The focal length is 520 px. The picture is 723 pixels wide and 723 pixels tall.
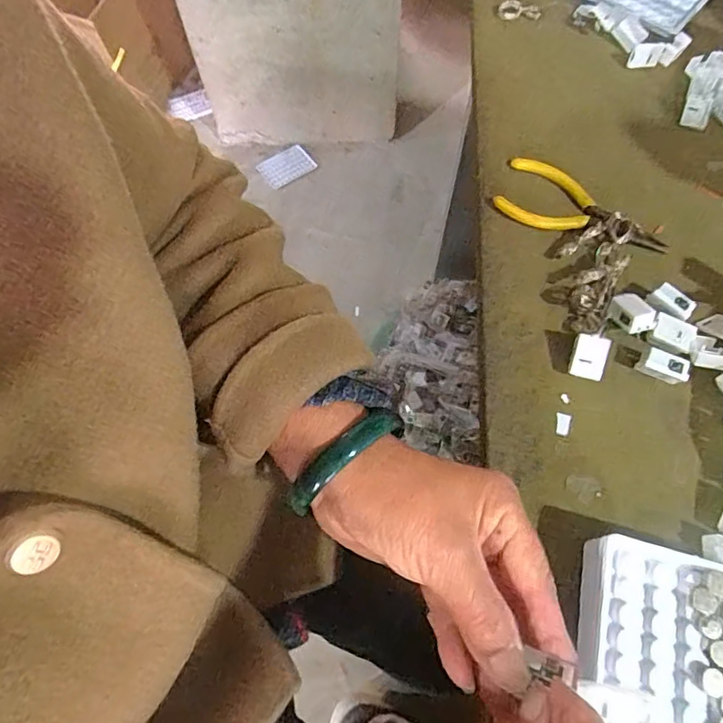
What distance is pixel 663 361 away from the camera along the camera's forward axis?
318 mm

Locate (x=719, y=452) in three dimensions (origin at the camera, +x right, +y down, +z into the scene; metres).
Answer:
(0.219, 0.055, 0.317)

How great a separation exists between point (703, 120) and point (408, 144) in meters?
0.911

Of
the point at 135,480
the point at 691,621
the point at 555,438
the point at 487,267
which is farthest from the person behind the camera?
the point at 487,267

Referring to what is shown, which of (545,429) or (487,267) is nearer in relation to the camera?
(545,429)

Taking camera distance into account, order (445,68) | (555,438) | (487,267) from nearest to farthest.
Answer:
(555,438), (487,267), (445,68)

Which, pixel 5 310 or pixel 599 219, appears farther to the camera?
pixel 599 219

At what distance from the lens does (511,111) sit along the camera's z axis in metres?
0.414

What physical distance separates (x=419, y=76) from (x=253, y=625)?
131.6 cm

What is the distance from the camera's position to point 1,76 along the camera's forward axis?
0.148 metres

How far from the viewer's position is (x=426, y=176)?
1.166 meters

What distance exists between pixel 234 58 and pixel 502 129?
854 millimetres

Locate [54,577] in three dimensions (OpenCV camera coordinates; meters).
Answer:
(-0.102, 0.072, 0.178)

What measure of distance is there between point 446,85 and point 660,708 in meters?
1.319

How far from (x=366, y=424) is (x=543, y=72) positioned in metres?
0.364

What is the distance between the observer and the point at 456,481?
0.238 meters

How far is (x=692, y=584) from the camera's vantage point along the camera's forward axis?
26.1 cm

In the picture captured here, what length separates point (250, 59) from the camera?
3.420ft

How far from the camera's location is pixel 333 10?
0.923 meters

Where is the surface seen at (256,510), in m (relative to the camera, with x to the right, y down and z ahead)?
(-0.070, 0.100, 0.355)

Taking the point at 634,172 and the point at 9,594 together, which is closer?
the point at 9,594

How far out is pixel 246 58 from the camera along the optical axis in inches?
40.89

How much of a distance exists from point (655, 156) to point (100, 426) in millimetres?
424
